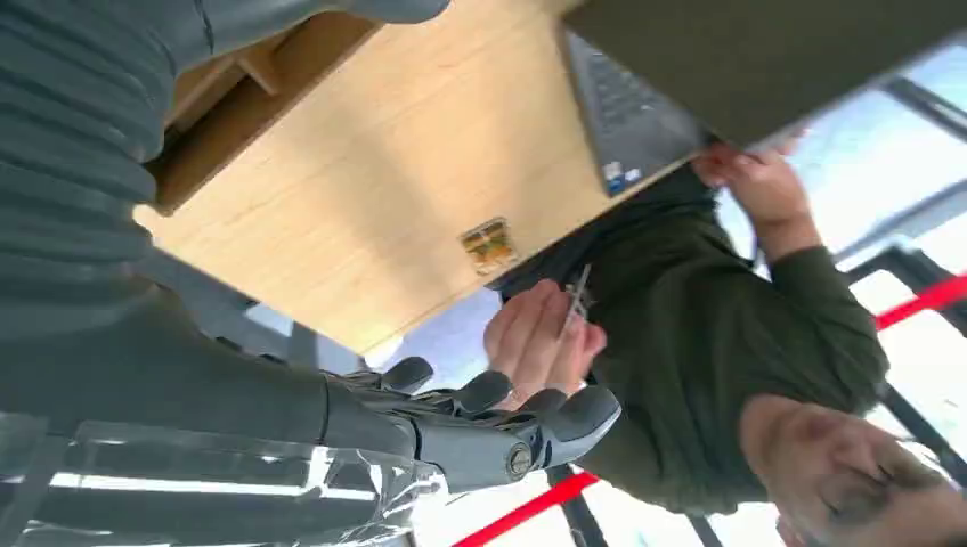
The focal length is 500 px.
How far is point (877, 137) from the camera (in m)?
1.922
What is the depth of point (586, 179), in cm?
58.3
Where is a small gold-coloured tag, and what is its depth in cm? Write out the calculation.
Pixel: (486, 244)
Edge pixels: (470, 257), (510, 237)
Size in the image = √((510 - 470)² + (257 - 237)²) = 45 px
Actual size ≈ 5.5 cm
Depth = focal length · actual size / size in the image = 500 · 5.5 / 45 = 61.1 cm
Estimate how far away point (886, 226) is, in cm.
246.9
